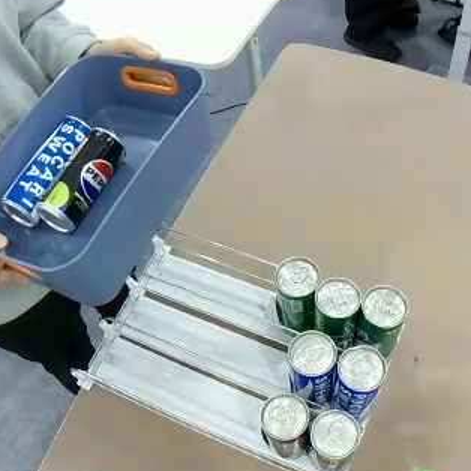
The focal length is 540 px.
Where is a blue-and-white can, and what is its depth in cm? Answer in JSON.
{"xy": [363, 366], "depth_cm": 55.7}
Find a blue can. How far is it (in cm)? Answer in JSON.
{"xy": [39, 174], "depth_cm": 55.2}
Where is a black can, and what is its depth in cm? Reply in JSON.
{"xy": [93, 167], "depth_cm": 55.9}
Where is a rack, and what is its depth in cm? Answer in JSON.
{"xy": [192, 350], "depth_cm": 72.8}
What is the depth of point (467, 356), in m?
0.700
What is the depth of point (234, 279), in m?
0.767
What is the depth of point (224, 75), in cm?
226.3
